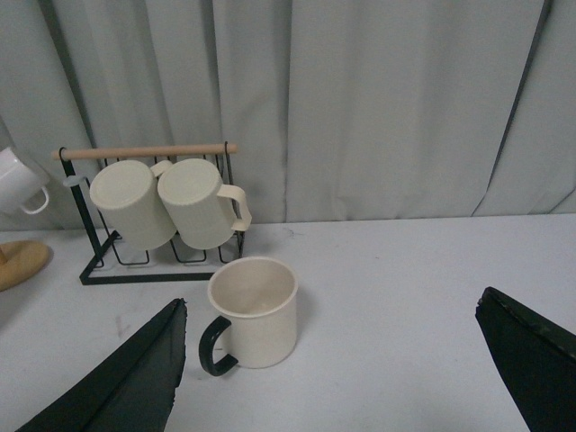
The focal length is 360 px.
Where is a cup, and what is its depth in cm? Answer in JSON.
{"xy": [253, 290], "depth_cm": 43.6}
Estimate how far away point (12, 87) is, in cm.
47.3
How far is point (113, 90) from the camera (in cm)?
47.1
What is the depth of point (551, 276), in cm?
50.5
